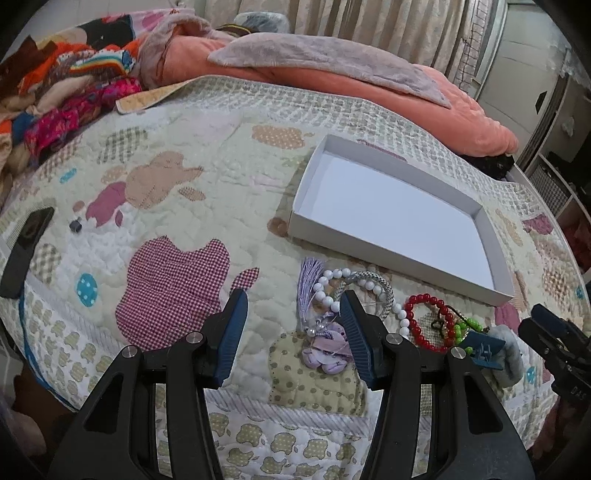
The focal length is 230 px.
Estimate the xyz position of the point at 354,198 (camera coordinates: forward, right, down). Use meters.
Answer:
(0.296, 0.083, -0.059)

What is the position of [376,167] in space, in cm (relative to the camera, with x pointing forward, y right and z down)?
(35.8, 14.3, -12.9)

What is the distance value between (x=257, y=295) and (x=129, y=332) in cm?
12.3

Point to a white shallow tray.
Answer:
(495, 259)

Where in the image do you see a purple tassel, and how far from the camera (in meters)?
(309, 286), 0.208 meters

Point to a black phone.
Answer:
(26,251)

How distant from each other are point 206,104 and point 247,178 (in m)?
0.332

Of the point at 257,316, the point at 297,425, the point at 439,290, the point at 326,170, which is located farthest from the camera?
the point at 326,170

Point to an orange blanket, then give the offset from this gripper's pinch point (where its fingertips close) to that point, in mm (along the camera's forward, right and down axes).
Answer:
[369,92], offset (366, 210, -440)

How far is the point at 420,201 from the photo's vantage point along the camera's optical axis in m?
0.331

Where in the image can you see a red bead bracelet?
(425, 321)

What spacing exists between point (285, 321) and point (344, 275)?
7.6 centimetres

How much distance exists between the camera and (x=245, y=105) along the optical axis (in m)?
0.471

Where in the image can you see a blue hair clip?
(484,349)

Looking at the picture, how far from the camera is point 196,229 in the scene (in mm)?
226

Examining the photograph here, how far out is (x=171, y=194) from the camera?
0.820ft

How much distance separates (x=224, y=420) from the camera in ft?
0.411

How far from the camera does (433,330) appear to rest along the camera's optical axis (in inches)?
7.73

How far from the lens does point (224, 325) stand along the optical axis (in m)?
0.086

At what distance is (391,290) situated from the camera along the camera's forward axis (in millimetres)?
217

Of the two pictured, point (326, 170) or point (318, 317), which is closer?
point (318, 317)

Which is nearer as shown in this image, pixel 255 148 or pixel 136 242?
pixel 136 242

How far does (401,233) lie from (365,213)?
5.6 centimetres
